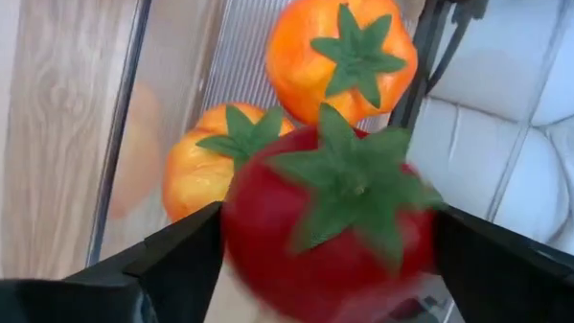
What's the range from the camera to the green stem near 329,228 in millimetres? 72 mm.
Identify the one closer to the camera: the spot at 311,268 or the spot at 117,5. The spot at 311,268.
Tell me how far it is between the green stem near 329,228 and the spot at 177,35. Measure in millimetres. 161 mm.
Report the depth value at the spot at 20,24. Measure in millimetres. 168 mm.
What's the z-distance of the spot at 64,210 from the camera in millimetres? 193 mm.
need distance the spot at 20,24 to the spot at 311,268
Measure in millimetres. 199 mm.
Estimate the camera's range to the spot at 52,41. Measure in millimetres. 172 mm.
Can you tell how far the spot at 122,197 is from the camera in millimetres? 198 mm.
